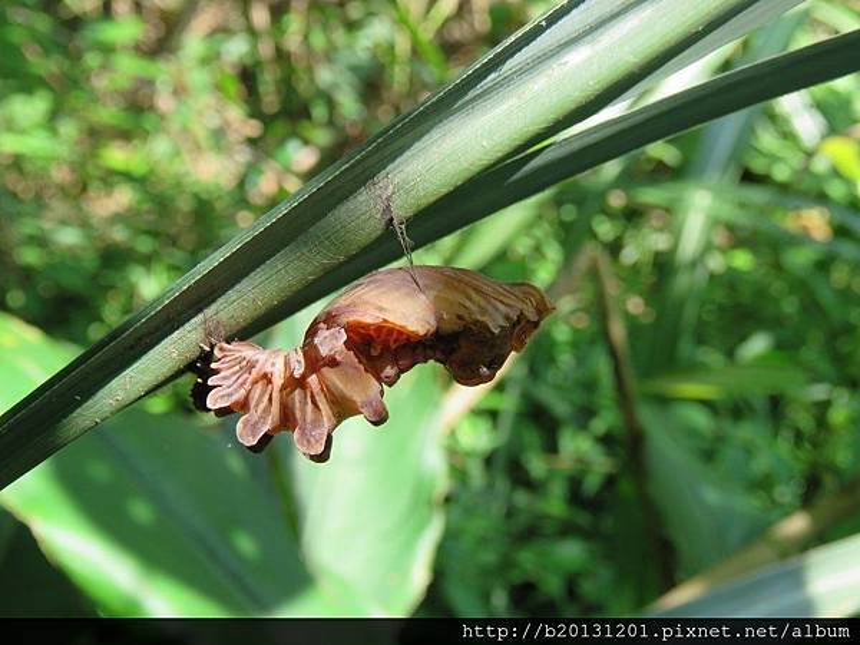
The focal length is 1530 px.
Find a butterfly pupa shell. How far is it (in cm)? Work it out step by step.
Location: (373, 350)
Endpoints: (209, 407), (539, 290)
Span in pixels = √((539 − 209)² + (407 − 290)²) = 350 px
Real span ≈ 4.2 cm
Distance from the camera = focal length × real span / span in pixels = 1530 × 4.2 / 350 = 18.4 cm
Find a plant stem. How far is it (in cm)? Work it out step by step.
Location: (629, 413)
Endpoints: (595, 244), (664, 588)
Span in pixels = √((664 − 595)² + (588 − 244)²) = 351 px
Real span ≈ 8.0 cm
Distance from the camera = focal length × real span / span in pixels = 1530 × 8.0 / 351 = 34.9 cm
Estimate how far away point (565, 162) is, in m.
0.184
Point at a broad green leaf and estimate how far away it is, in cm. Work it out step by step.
Location: (380, 500)
Endpoints: (360, 595), (414, 369)
Span in pixels = √((414 − 360)² + (595 − 369)²) = 232 px
Real span ≈ 4.6 cm
Distance from the camera = focal length × real span / span in pixels = 1530 × 4.6 / 232 = 30.3 cm
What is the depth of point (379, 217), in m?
0.174
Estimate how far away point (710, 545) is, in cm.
36.0
